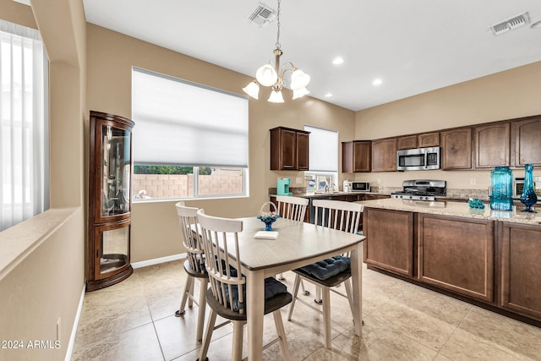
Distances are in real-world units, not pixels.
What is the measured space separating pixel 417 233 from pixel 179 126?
3.49 metres

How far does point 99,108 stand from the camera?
286 centimetres

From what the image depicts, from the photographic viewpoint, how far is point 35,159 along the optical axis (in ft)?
6.46

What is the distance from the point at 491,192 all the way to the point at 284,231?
93.3 inches

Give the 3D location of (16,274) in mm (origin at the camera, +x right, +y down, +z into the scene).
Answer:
(-818, 302, 731)

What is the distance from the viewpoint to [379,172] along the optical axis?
584cm

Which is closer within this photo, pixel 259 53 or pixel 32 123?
pixel 32 123

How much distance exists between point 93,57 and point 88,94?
0.47 meters

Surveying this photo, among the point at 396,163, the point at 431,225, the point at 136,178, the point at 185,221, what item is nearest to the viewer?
the point at 185,221

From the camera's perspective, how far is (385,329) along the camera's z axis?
1892 mm

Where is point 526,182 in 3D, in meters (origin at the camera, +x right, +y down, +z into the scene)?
(2.51, 0.02, 2.23)

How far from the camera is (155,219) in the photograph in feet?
10.6

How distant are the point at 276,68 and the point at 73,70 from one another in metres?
1.82

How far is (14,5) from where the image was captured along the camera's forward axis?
2039mm

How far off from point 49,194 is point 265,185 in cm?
301

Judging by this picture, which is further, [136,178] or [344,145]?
[344,145]

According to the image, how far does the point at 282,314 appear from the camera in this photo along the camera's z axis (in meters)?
2.08

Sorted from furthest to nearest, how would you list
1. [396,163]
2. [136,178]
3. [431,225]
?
[396,163] > [136,178] > [431,225]

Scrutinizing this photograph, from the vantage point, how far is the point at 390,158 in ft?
17.8

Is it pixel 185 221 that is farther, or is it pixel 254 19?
pixel 254 19

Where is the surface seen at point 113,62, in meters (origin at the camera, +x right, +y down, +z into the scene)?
(-2.04, -1.53, 2.96)

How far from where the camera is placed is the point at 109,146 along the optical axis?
2596 mm

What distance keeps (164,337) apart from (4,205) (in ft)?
5.45
